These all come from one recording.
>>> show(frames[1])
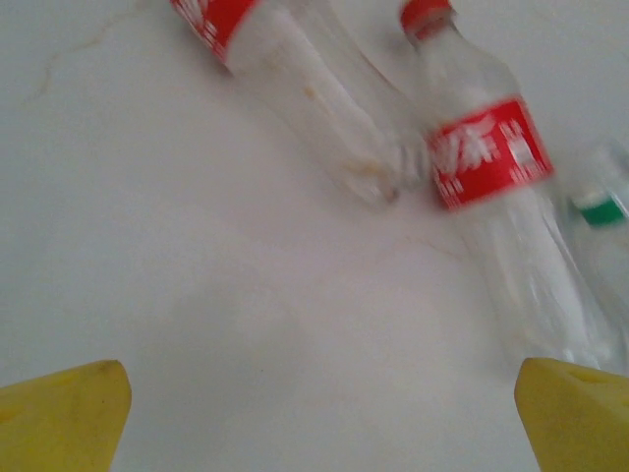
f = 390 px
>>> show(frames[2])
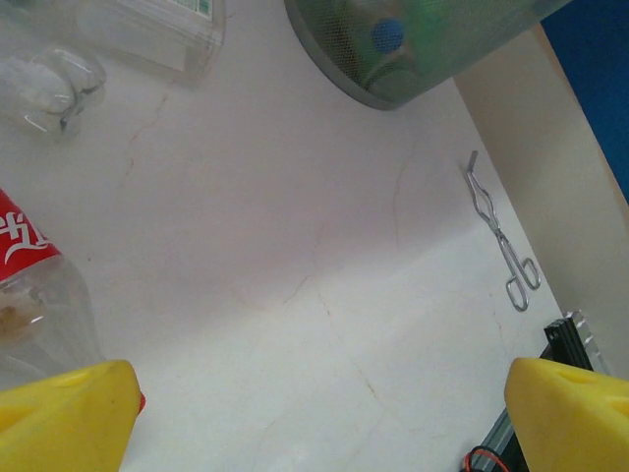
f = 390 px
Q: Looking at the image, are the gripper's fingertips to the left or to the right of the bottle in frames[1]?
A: left
